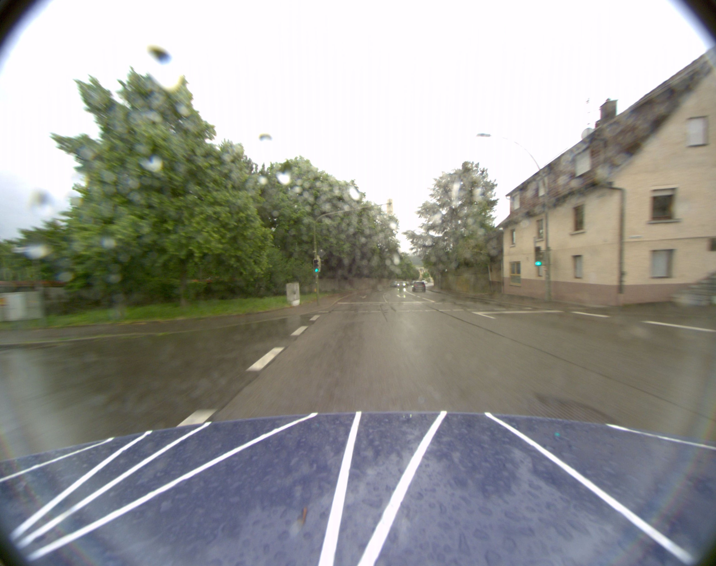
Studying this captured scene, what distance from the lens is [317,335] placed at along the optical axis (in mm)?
7934

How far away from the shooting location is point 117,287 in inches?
486

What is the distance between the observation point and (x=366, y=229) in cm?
3065

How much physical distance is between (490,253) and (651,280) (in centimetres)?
1539

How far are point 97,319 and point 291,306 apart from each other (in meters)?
8.16

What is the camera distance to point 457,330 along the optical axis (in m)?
8.51

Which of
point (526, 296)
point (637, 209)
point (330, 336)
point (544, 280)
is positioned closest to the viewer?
point (330, 336)

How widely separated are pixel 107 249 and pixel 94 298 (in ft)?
21.7

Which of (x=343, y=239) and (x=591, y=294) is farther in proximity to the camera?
(x=343, y=239)

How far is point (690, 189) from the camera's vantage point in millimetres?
10187

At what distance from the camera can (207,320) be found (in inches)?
420

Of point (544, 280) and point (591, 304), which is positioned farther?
point (544, 280)

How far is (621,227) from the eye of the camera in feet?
35.1

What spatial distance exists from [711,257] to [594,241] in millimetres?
3690

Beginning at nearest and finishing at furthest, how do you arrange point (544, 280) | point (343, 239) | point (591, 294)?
1. point (591, 294)
2. point (544, 280)
3. point (343, 239)

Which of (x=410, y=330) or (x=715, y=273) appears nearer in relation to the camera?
(x=410, y=330)

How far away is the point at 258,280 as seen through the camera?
677 inches

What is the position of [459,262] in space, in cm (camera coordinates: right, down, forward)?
(1233, -285, 3101)

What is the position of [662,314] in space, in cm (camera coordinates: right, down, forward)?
(1170, 109, 970)

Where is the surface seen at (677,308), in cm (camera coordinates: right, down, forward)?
(1268, 92, 1003)

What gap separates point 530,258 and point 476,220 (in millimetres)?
11078

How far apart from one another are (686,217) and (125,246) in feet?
69.9

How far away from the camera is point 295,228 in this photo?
25.1 metres
